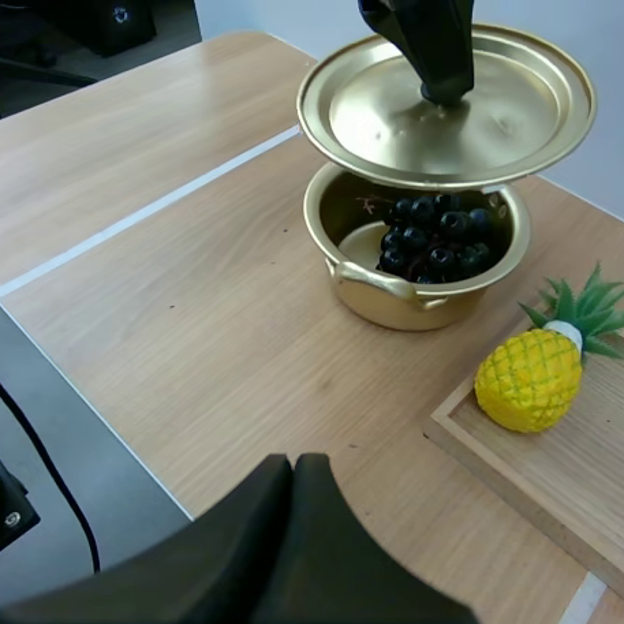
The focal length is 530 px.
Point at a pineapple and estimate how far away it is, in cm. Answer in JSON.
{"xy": [526, 385], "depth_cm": 30.9}
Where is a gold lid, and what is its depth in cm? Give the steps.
Pixel: (526, 115)
Opposite edges: (302, 125), (594, 94)
Span in the image = √((594 − 302)² + (125 − 94)²) = 294 px
Real span ≈ 16.6 cm
Distance from the camera = focal length × real span ÷ span in the image = 530 × 16.6 ÷ 294 = 29.9 cm
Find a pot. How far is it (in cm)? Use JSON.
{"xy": [347, 232], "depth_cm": 44.8}
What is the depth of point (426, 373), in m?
0.385
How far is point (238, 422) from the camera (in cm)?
35.3
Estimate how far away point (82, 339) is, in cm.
38.6
